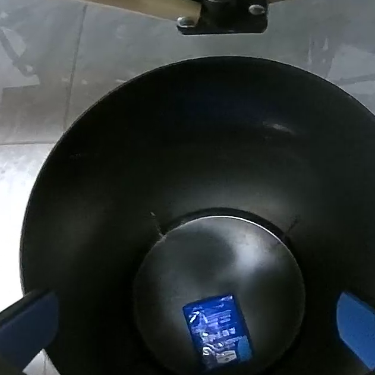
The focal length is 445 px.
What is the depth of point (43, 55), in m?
0.595
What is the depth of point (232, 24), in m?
0.225
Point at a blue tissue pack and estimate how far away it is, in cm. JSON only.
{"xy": [218, 337], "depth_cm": 43.0}
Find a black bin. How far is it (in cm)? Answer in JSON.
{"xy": [225, 120], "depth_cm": 30.5}
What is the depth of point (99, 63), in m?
0.585
